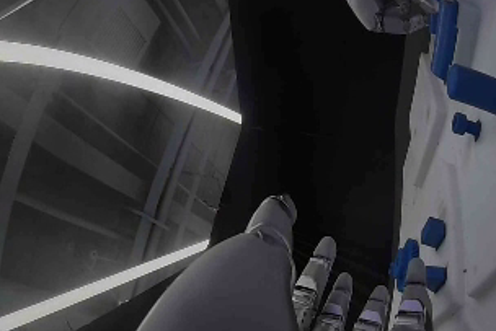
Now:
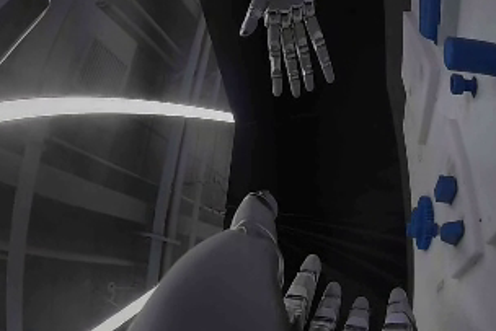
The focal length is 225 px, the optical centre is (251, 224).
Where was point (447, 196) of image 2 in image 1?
[434, 240]
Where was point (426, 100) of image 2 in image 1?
[428, 142]
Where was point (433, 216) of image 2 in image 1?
[417, 259]
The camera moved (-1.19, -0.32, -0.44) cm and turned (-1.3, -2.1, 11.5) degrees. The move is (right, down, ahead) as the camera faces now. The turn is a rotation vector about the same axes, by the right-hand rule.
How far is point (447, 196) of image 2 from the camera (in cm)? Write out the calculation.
Same point in image 1: (434, 240)
Lens distortion: too large to triangulate
Depth by eye ≈ 13.2 cm
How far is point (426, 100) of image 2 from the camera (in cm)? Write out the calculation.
Same point in image 1: (428, 142)
Lens distortion: too large to triangulate
Depth by eye ≈ 18.2 cm
